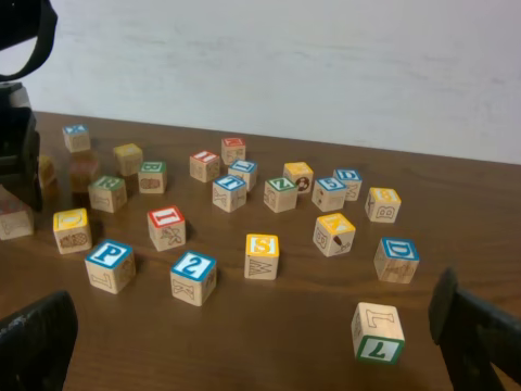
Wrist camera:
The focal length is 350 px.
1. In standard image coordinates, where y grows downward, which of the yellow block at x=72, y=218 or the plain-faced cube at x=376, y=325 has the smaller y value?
the yellow block
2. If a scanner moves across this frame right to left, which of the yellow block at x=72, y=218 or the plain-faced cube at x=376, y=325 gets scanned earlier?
the plain-faced cube
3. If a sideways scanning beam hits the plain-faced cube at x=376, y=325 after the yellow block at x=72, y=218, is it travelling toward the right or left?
right
